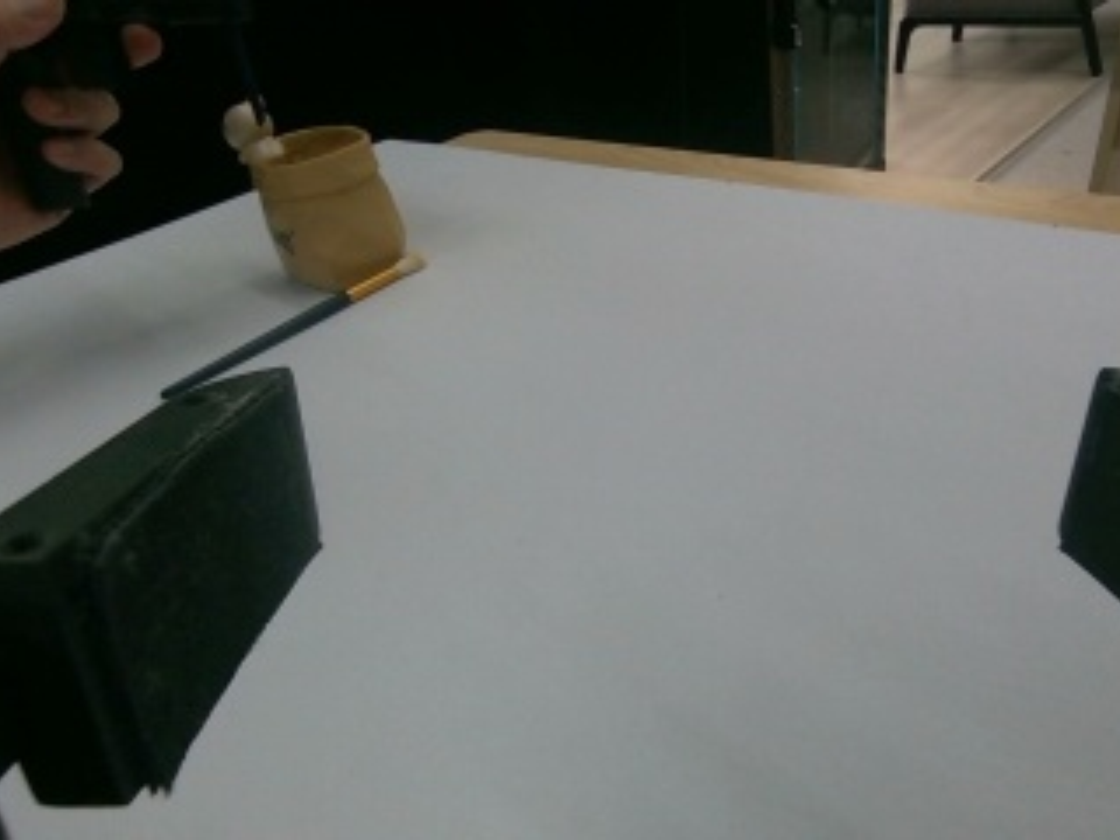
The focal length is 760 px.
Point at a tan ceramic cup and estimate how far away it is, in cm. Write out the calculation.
Position in the image: (334, 225)
Edge pixels: (272, 229), (382, 185)
Size in the image = sqrt((382 - 272)^2 + (229 - 185)^2) = 118 px
True size: about 6.8 cm
Depth = focal length * true size / size in the image = 760 * 6.8 / 118 = 43.8 cm
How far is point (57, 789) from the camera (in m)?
0.062
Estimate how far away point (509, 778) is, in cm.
18.6
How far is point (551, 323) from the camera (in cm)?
37.7
